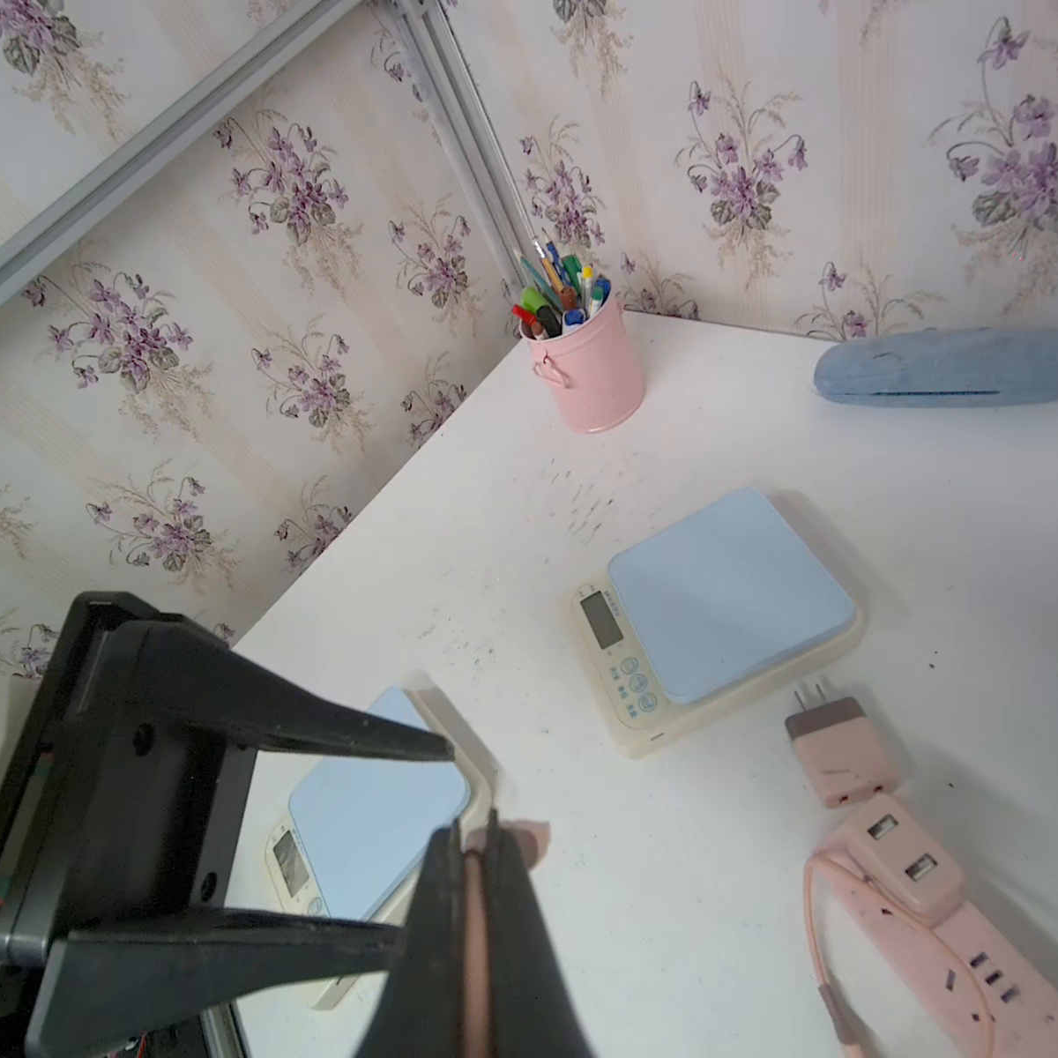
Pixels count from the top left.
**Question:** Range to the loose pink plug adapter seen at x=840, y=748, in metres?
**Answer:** Close to 0.33m.

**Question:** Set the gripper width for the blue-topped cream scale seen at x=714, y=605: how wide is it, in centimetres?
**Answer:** I'd say 17cm.

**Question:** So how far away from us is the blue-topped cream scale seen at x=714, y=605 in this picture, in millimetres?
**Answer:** Roughly 404mm.

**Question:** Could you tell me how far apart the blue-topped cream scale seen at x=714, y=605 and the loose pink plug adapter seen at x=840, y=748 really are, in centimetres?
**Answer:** Estimated: 11cm.

